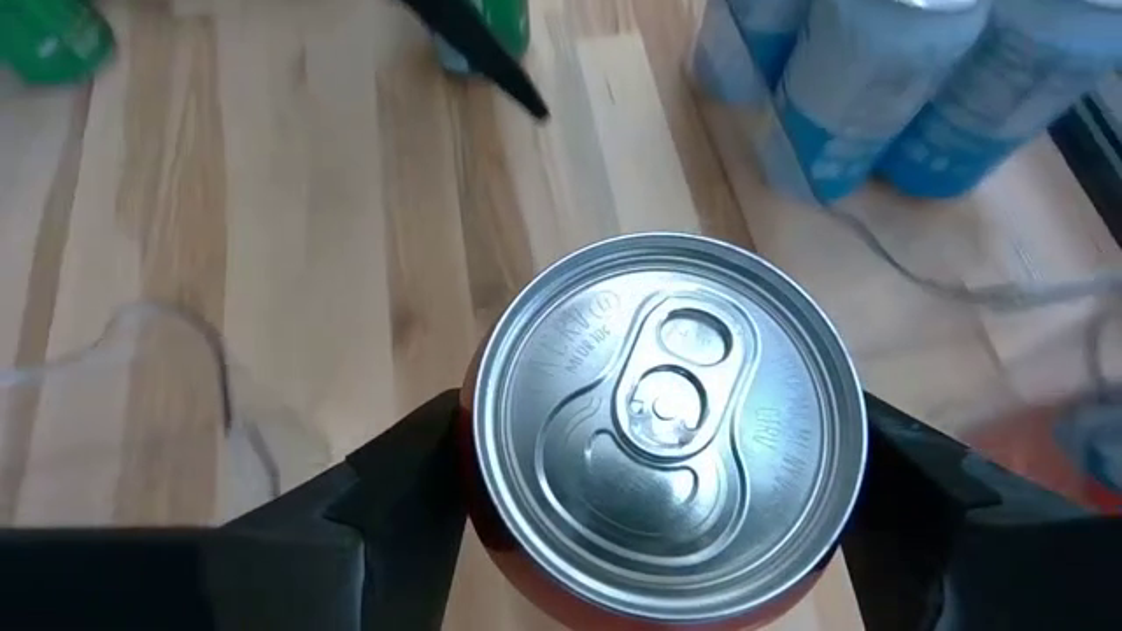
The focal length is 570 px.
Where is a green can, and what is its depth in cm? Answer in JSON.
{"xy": [56, 34], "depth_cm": 33.2}
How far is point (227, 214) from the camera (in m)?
0.328
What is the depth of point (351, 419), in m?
0.282
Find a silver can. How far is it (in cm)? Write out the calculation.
Pixel: (668, 405)
Edge pixels: (473, 436), (865, 422)
Apparent span = sqrt((865 - 473)**2 + (436 - 422)**2) = 392 px
True span ~ 5.5 cm
Distance = focal length * true span / apparent span = 570 * 5.5 / 392 = 8.0 cm
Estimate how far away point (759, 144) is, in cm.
32.0
